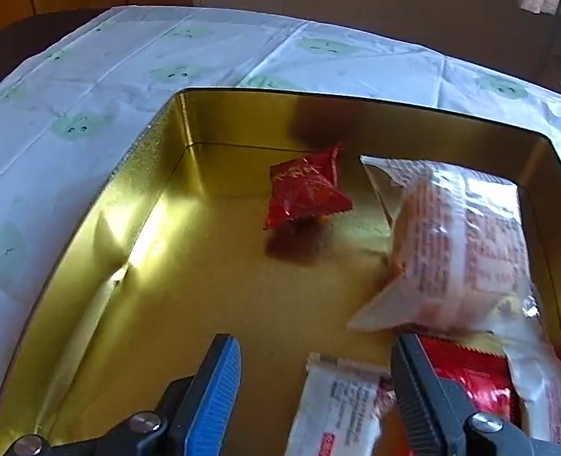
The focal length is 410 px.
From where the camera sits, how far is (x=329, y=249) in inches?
9.80

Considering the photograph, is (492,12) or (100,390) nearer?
(100,390)

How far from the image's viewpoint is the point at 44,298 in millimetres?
175

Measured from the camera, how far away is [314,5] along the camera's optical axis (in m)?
1.353

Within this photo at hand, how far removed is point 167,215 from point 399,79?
0.273m

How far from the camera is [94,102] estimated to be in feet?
1.252

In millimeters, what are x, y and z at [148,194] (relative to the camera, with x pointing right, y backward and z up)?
(-88, -264, 23)

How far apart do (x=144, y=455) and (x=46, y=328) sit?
14.1 centimetres

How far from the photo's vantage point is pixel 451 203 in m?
0.191

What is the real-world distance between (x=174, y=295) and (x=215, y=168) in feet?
0.356

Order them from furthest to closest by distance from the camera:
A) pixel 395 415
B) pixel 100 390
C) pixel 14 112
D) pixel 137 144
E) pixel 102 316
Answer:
pixel 14 112
pixel 137 144
pixel 102 316
pixel 100 390
pixel 395 415

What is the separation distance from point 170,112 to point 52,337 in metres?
0.168

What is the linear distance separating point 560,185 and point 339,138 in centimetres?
16.0

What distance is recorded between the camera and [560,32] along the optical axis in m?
0.959

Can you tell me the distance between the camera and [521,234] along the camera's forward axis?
0.187 m

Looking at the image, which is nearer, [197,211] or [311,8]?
[197,211]

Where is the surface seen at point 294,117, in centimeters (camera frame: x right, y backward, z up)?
(0.9, -28.7, 7.9)

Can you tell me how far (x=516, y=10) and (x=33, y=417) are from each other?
1.443 m

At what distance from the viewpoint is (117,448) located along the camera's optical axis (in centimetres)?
6.8

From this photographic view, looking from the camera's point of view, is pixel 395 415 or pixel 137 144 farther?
pixel 137 144

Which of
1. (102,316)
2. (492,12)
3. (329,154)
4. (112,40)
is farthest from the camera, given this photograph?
(492,12)

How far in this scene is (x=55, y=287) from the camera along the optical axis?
0.183 meters

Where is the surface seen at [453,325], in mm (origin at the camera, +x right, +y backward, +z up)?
(82, -178, -47)
